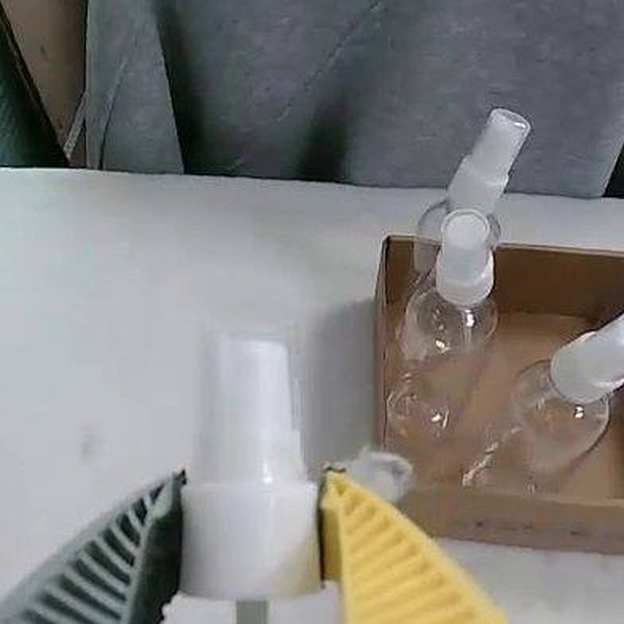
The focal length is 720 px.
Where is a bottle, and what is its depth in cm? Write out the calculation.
Pixel: (553, 422)
Opposite edges: (521, 372), (604, 433)
Span in pixels = √((604 - 521)² + (433 - 372)²) = 103 px
Actual span ≈ 4.1 cm
Distance from the camera = focal length · actual span / span in pixels = 720 · 4.1 / 103 = 28.7 cm
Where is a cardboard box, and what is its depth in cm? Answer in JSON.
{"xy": [616, 507], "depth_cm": 30.2}
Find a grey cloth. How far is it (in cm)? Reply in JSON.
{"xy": [344, 77], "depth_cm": 46.1}
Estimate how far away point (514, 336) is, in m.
0.42
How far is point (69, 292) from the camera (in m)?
0.44
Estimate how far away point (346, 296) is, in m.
0.44
